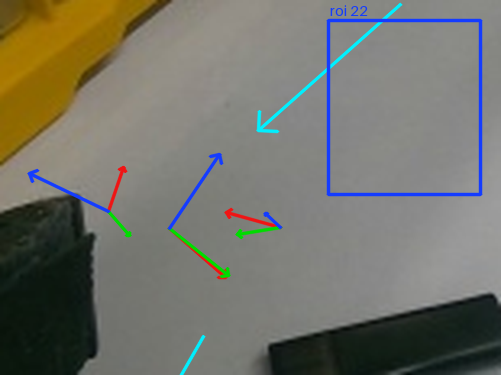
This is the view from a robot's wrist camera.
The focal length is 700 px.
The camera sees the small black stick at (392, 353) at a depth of 17.1 cm.
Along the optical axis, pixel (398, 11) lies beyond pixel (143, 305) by 7.5 cm.
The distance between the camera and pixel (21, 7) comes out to 21.4 cm.
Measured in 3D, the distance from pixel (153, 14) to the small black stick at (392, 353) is 15.5 cm.
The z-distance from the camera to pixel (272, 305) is 19.0 cm.
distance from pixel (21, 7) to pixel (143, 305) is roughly 9.4 cm
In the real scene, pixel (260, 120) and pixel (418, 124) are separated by 5.3 cm, point to point.
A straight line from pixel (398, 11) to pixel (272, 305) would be 13.6 cm long.
